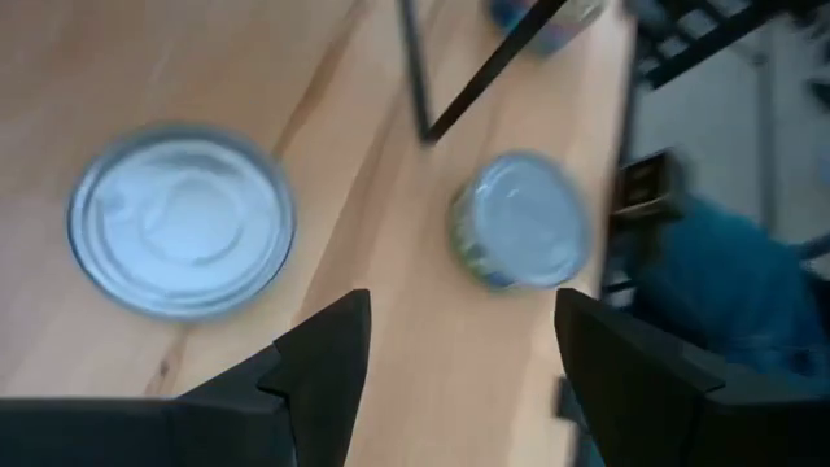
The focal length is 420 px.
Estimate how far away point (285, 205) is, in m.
0.199
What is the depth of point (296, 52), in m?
0.254
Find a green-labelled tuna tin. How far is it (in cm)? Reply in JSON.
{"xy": [520, 232], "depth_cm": 25.5}
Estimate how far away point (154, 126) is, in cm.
21.0
